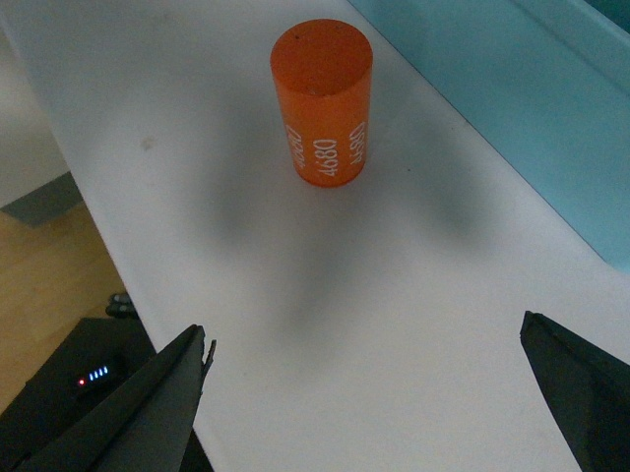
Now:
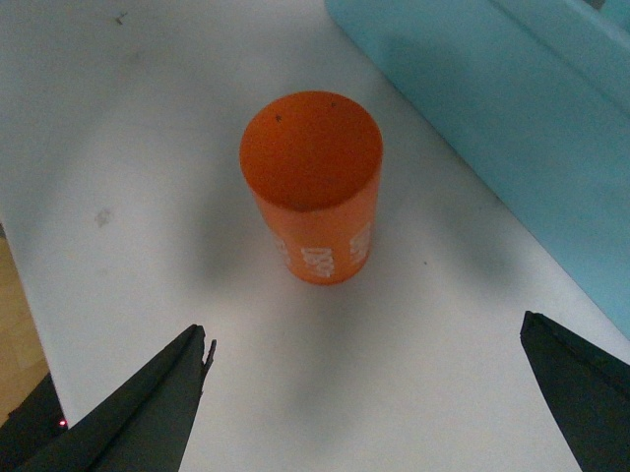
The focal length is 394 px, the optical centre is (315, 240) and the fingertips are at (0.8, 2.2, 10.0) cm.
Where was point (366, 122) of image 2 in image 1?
[360, 38]
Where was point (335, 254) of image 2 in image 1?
[338, 147]
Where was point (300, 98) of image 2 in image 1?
[313, 24]
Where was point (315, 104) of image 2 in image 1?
[324, 27]
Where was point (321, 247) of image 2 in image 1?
[328, 138]
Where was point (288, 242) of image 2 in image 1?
[303, 133]
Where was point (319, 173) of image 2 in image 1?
[327, 69]
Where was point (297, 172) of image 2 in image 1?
[311, 72]
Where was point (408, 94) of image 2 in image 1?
[392, 41]
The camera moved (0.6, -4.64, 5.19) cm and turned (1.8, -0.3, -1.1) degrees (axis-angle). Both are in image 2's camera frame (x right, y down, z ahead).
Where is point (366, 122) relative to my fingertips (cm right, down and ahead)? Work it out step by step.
In image 1: (360, 38)
Lens distortion: small
With the camera's turn undone = (360, 38) rotated by (-1.8, 0.3, 1.1) degrees = (365, 54)
Disparity in y = 54 - 122 = -68 px
Pixels from centre = 54 - 240 = -186 px
Depth = (focal length * move down - pixels from centre * move ahead) / disparity = (394 * (-4.64) - (-186) * 5.19) / (-68) = (-1828.16 - (-965.34)) / (-68) = -862.82 / (-68) = 12.7 cm
Right of the camera = (x - centre x) * depth / focal length = (366 - 315) * 12.7 / 394 = 1.6 cm
Down from the camera = (y - centre y) * depth / focal length = (122 - 240) * 12.7 / 394 = -3.8 cm
From the fingertips = (right, down, depth) - fingertips = (1.6, -3.8, 12.7) - (0.8, 2.2, 10.0) = (0.8, -6.0, 2.7) cm
Between the fingers? no
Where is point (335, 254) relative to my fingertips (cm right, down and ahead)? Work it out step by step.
In image 1: (338, 147)
Lens distortion: small
With the camera's turn undone = (338, 147) rotated by (-1.8, 0.3, 1.1) degrees = (342, 160)
Disparity in y = 160 - 254 = -94 px
Pixels from centre = 160 - 240 = -80 px
Depth = (focal length * move down - pixels from centre * move ahead) / disparity = (394 * (-4.64) - (-80) * 5.19) / (-94) = (-1828.16 - (-415.2)) / (-94) = -1412.96 / (-94) = 15.0 cm
Right of the camera = (x - centre x) * depth / focal length = (335 - 315) * 15.0 / 394 = 0.8 cm
Down from the camera = (y - centre y) * depth / focal length = (254 - 240) * 15.0 / 394 = 0.5 cm
From the fingertips = (right, down, depth) - fingertips = (0.8, 0.5, 15.0) - (0.8, 2.2, 10.0) = (0.0, -1.7, 5.0) cm
Between the fingers? no
